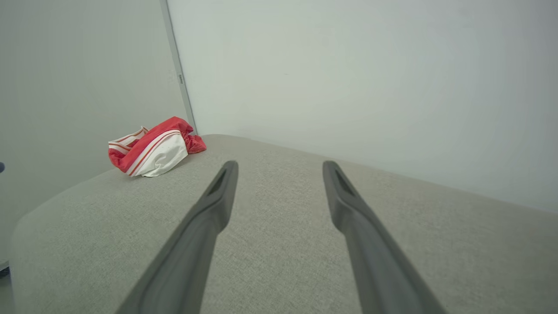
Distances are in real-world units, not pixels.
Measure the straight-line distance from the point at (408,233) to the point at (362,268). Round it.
25 centimeters.
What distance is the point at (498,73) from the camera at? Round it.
39 centimeters.
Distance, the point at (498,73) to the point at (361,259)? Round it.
56 centimeters.
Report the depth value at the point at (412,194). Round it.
34 centimeters.
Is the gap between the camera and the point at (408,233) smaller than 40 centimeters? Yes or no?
Yes.
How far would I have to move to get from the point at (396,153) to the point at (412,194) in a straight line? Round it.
26 centimeters.
